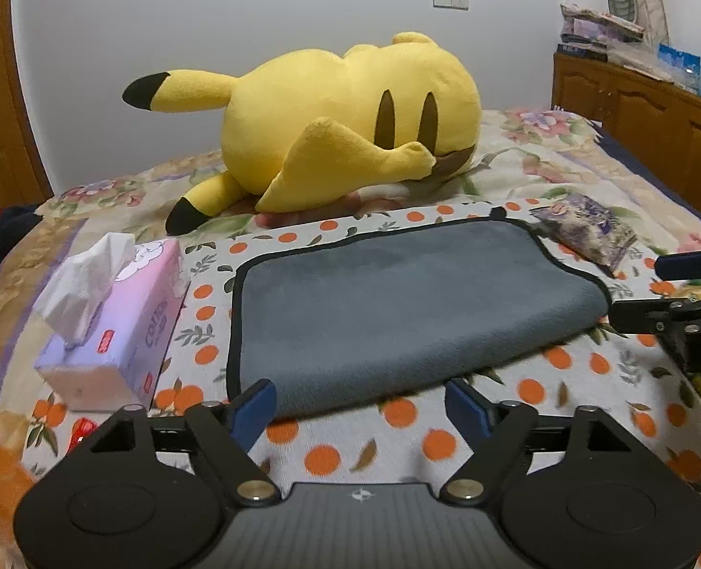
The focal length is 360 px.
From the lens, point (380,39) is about 1239 millimetres away.
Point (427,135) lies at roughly 445 millimetres from the camera.
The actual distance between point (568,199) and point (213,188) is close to 485 millimetres.
